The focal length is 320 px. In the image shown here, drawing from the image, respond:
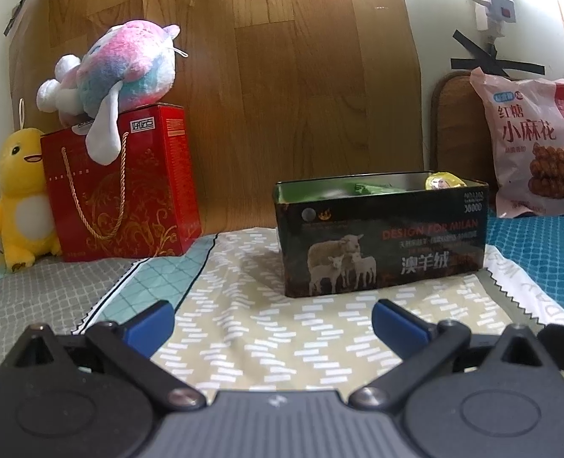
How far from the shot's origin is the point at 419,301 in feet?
0.731

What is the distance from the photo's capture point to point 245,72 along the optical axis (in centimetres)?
40.5

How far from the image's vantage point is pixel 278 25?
1.248 feet

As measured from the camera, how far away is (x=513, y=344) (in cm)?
7.0

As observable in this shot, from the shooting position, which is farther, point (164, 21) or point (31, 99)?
point (31, 99)

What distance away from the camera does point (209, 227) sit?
47.4 centimetres

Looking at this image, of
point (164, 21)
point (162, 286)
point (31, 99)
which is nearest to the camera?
point (162, 286)

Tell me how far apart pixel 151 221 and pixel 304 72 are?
287 mm

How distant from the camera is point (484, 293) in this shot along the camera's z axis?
0.709ft

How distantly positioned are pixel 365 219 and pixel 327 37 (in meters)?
0.296

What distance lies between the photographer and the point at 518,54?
1.220 feet

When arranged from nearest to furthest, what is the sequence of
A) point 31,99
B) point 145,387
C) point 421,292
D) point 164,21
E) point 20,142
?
1. point 145,387
2. point 421,292
3. point 20,142
4. point 164,21
5. point 31,99

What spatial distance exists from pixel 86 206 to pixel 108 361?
14.59 inches

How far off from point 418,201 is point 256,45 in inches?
12.47

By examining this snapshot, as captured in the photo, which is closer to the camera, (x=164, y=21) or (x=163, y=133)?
(x=163, y=133)

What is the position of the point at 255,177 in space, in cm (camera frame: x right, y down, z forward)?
(-3.9, -7.6, 45.7)

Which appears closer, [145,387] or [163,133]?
[145,387]

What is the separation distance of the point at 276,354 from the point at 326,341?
0.035 m

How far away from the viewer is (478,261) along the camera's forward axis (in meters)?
0.255

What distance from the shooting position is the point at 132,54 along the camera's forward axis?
0.313m

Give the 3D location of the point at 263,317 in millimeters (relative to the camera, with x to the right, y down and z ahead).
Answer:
(-14, 67, 229)

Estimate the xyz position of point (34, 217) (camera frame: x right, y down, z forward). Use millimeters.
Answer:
(-369, -17, 363)

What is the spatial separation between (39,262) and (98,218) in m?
0.150
